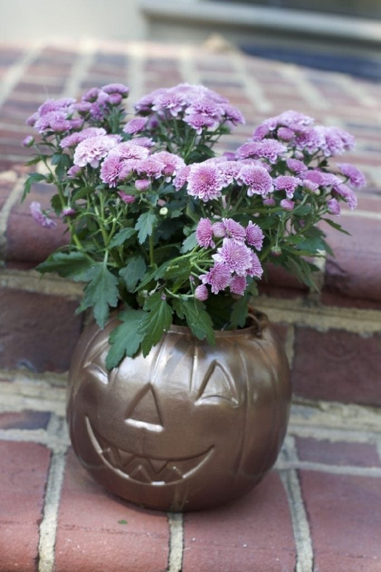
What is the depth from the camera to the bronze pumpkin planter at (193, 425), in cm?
128.0
